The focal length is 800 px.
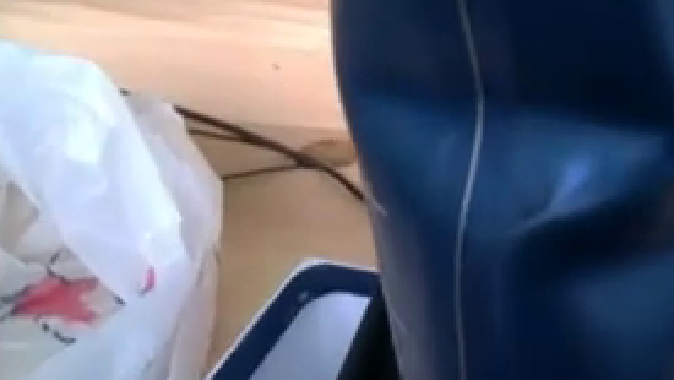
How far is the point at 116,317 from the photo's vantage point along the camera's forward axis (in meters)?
0.342

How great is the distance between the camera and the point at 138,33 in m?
0.629

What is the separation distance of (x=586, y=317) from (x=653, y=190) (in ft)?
0.034

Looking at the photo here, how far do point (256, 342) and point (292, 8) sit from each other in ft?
1.094

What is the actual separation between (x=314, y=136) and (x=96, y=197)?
19.8 centimetres

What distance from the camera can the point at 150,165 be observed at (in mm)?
412

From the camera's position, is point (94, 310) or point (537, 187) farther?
point (94, 310)

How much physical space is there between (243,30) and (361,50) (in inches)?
21.67

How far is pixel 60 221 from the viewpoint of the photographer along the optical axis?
0.448 metres

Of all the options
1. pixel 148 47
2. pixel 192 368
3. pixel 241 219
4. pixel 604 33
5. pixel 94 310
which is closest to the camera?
pixel 604 33

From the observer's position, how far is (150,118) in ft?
1.413

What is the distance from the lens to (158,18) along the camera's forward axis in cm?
61.6

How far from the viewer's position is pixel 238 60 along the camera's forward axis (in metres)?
0.606

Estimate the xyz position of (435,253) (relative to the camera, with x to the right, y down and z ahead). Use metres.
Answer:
(0.007, 0.004, 0.055)

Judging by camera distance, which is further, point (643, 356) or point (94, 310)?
point (94, 310)

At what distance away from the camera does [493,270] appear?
53 millimetres

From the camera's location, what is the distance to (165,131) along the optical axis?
0.430 meters

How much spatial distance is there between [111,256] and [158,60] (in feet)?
0.807

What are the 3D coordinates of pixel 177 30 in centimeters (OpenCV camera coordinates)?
(-11.2, -11.3, 61.4)

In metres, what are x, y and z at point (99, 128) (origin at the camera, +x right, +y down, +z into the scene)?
(-0.119, -0.030, 0.435)

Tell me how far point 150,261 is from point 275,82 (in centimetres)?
23.3

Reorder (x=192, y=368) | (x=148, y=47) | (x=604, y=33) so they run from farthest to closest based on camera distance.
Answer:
(x=148, y=47) > (x=192, y=368) > (x=604, y=33)

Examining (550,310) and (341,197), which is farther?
(341,197)
